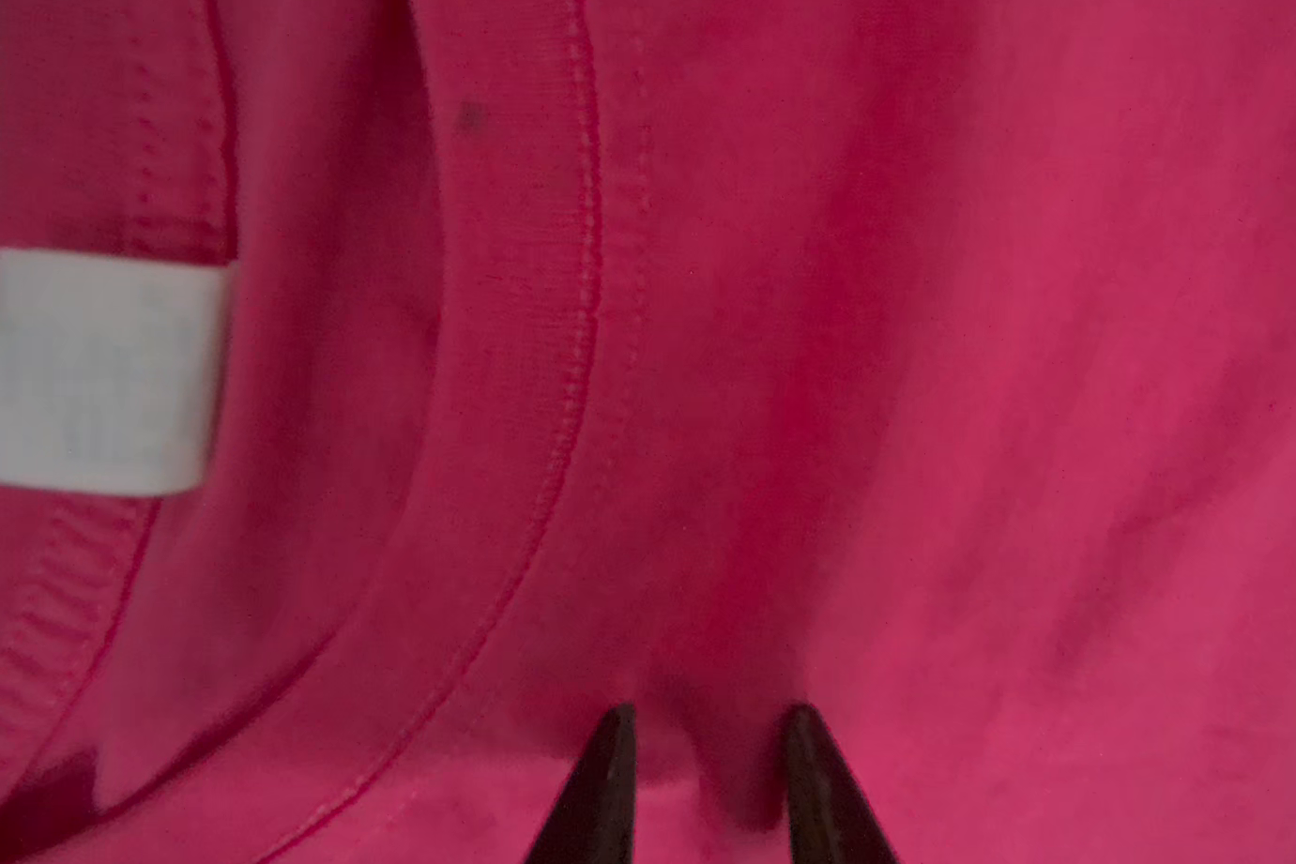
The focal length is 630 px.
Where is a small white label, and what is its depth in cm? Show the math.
Pixel: (103, 332)
Endpoints: (83, 492), (107, 257)
Apparent size = sqrt((107 - 83)^2 + (492 - 257)^2) = 236 px
True size ≈ 2.8 cm
Distance from the camera = focal length * true size / apparent size = 630 * 2.8 / 236 = 7.5 cm
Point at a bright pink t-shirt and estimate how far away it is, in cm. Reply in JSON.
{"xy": [922, 293], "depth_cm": 9.2}
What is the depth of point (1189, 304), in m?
0.098
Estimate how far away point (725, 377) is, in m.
0.093
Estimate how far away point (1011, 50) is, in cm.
8.5
